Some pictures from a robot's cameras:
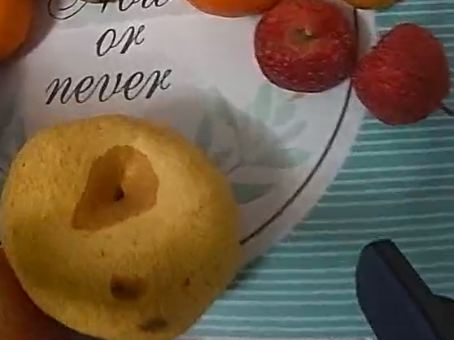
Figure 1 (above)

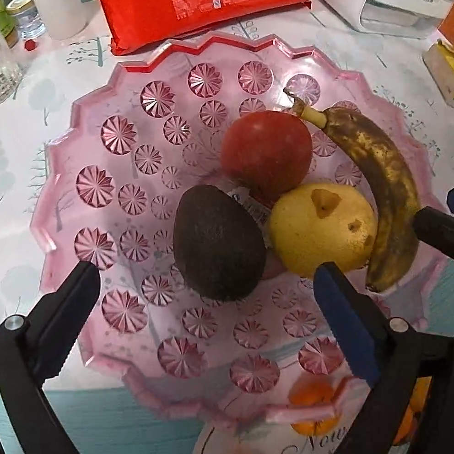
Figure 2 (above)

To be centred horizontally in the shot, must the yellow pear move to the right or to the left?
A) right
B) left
B
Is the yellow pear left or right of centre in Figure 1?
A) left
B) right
A
